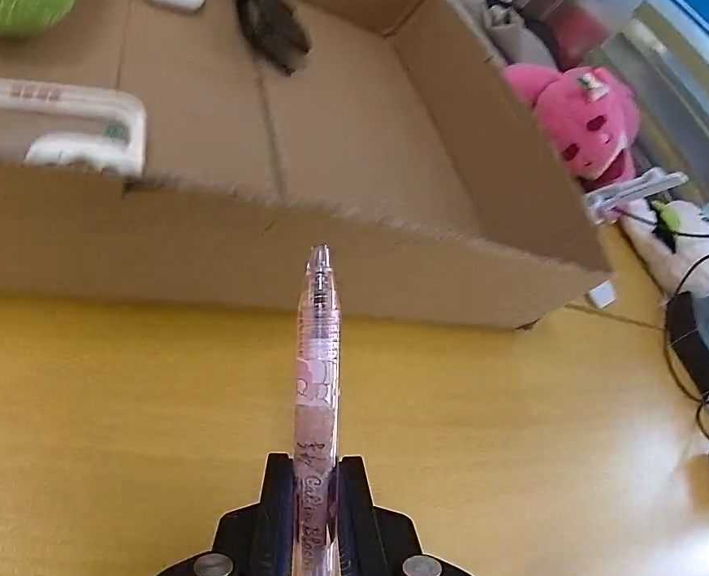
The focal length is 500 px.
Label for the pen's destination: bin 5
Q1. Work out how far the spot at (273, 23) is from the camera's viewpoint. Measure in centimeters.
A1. roughly 31.1 centimetres

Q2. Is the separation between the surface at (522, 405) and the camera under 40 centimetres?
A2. yes

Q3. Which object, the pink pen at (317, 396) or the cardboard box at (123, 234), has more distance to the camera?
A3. the cardboard box

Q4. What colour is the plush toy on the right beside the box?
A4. The plush toy is pink.

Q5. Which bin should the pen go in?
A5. The pen should go in bin 5.

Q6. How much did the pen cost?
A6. I can't tell the pen's price from the photo.

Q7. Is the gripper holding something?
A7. Yes, it is.

